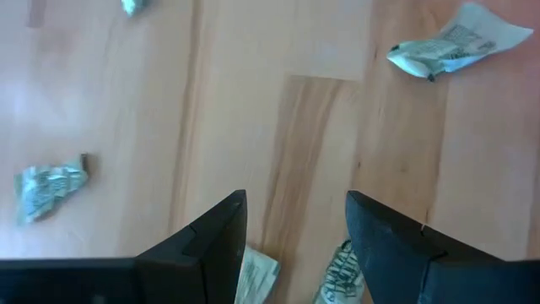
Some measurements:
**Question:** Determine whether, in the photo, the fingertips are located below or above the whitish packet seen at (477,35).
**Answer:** In the photo, the fingertips are below the whitish packet seen at (477,35).

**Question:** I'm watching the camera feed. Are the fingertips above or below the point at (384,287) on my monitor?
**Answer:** In the 2D image, the fingertips are above the point at (384,287).

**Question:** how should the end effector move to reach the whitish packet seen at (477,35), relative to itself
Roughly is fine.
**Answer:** 4 inches to the right, 3 inches up and 2 inches forward to reach the whitish packet seen at (477,35).

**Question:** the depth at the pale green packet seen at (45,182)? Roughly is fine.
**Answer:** The depth is 6 inches.

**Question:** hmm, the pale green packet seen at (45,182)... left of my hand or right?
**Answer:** For the pale green packet seen at (45,182), it's left.

